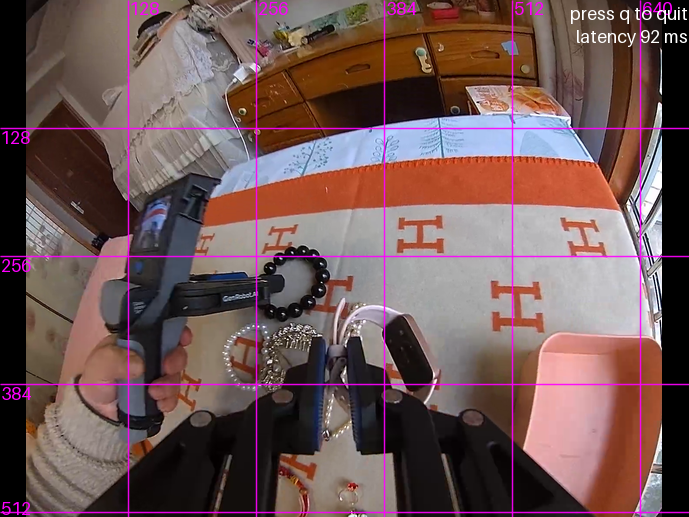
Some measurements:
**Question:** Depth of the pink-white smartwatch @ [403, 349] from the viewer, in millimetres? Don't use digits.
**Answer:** One hundred twenty-four millimetres.

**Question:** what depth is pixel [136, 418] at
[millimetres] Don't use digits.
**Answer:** One hundred thirty-three millimetres.

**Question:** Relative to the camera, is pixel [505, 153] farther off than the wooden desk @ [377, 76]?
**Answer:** No.

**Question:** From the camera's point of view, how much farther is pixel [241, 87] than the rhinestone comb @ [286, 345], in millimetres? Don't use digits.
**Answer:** Six hundred fourteen millimetres.

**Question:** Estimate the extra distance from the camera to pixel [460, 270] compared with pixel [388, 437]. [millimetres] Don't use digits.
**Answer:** One hundred fifty-five millimetres.

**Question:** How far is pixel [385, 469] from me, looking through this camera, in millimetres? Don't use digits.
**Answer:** One hundred fifty-three millimetres.

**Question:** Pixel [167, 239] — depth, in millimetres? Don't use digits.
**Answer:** One hundred sixty-two millimetres.

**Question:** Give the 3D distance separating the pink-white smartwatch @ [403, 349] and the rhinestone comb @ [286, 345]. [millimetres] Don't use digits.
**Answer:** One hundred fifty-three millimetres.

